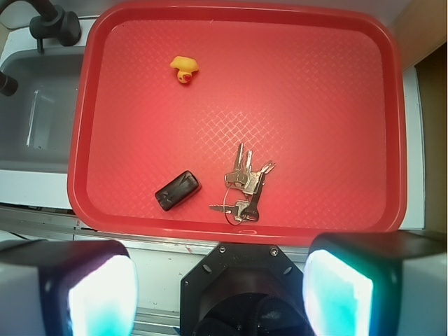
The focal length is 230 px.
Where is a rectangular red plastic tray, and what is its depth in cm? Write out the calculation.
Pixel: (393, 105)
Endpoints: (76, 111), (404, 132)
Span in pixels = √((404 - 76)² + (132 - 111)²) = 329 px
Real span ≈ 41.4 cm
Depth = focal length × real span / span in pixels = 230 × 41.4 / 329 = 28.9 cm
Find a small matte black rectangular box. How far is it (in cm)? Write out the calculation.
Pixel: (176, 189)
Endpoints: (159, 202), (195, 178)
Span in pixels = √((195 - 159)² + (202 - 178)²) = 43 px
Real span ≈ 4.7 cm
Depth = focal length × real span / span in pixels = 230 × 4.7 / 43 = 25.1 cm
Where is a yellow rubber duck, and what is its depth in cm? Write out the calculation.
Pixel: (183, 69)
Endpoints: (179, 56), (191, 78)
Span in pixels = √((191 - 179)² + (78 - 56)²) = 25 px
Real span ≈ 2.9 cm
Depth = focal length × real span / span in pixels = 230 × 2.9 / 25 = 26.7 cm
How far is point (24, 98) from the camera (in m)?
0.309
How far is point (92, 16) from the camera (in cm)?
31.6
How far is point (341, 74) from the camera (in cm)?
29.0
